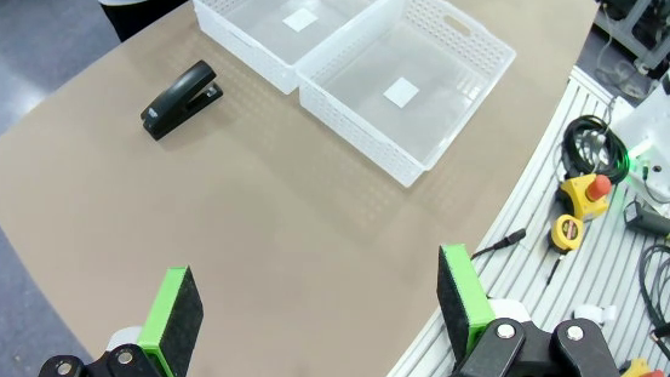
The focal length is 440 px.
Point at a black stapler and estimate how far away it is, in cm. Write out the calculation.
Location: (192, 92)
Edge pixels: (144, 127), (215, 74)
Size in pixels = sqrt((215 - 144)^2 + (127 - 74)^2) = 89 px
True size: about 11.7 cm
Distance from the camera = focal length * true size / size in pixels = 440 * 11.7 / 89 = 57.8 cm
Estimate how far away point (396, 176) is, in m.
0.56
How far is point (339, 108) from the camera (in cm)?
53.9
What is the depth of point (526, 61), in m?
0.71
